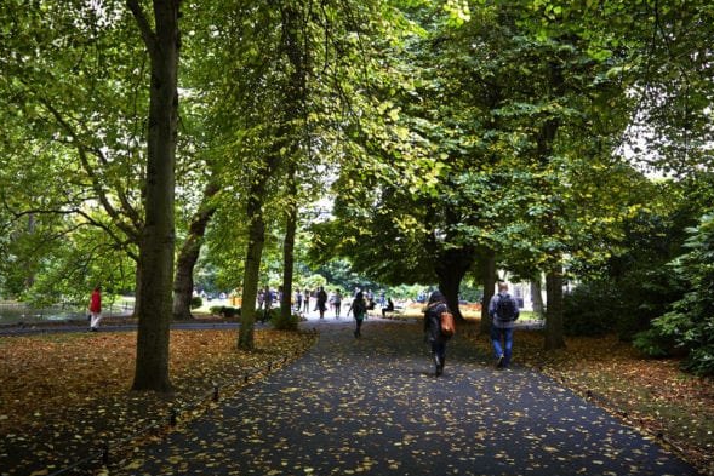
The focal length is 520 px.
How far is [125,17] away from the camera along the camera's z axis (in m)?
11.6

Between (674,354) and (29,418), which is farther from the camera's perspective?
(674,354)

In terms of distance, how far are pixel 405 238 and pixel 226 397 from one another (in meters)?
14.9

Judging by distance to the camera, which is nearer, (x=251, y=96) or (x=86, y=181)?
(x=251, y=96)

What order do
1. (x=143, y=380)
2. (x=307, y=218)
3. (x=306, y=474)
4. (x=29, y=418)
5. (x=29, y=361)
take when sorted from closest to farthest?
(x=306, y=474) < (x=29, y=418) < (x=143, y=380) < (x=29, y=361) < (x=307, y=218)

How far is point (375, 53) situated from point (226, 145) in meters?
5.90

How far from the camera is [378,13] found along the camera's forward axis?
878 cm

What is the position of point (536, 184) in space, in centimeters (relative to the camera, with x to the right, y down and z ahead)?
(498, -149, 1465)

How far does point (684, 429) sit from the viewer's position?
23.6ft

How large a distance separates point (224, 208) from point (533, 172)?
9.77 metres

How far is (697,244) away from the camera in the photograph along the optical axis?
10.3 m

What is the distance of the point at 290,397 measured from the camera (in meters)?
8.88

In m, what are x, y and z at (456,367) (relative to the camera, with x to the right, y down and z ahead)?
(2.41, 3.16, 12.80)

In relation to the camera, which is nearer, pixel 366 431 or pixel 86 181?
pixel 366 431

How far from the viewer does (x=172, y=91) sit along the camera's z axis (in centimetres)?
866

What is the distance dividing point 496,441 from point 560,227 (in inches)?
365

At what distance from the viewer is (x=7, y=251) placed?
1573 cm

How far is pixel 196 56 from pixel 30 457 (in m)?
13.7

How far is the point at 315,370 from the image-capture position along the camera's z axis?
39.6 feet

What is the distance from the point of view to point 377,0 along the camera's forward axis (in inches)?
354

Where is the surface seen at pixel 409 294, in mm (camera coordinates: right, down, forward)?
(5972, 6582, 60392)

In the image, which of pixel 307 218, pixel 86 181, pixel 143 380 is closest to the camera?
pixel 143 380

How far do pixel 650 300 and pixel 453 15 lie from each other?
10425 mm
